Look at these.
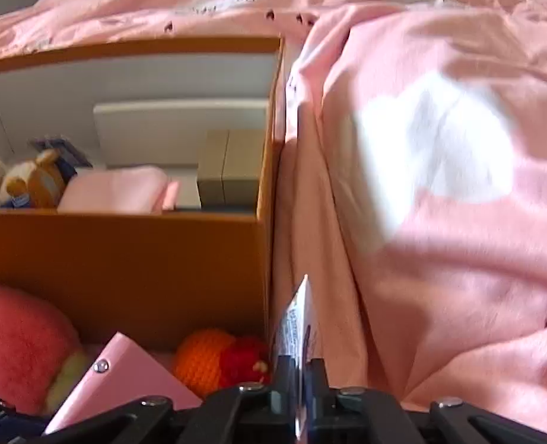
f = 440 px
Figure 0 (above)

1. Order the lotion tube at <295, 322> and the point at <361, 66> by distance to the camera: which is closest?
The lotion tube at <295, 322>
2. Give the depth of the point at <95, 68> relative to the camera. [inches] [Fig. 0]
14.0 in
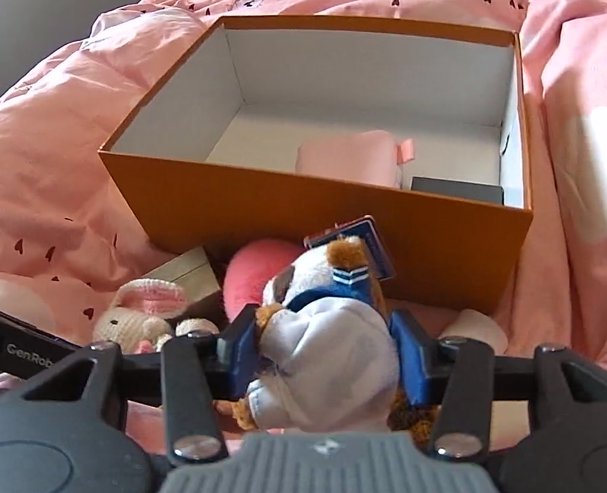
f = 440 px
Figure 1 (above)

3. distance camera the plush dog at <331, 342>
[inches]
4.9 in
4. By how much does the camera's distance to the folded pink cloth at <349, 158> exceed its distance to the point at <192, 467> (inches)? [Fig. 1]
12.3 in
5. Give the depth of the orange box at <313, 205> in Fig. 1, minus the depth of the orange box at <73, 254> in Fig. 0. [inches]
2.5 in
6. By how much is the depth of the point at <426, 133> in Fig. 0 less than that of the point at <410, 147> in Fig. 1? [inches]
5.0 in
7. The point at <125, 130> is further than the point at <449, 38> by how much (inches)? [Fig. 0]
2.0 in
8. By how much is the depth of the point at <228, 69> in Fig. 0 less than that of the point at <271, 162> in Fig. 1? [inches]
3.0 in
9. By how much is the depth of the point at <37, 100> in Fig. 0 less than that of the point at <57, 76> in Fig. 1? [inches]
2.9 in
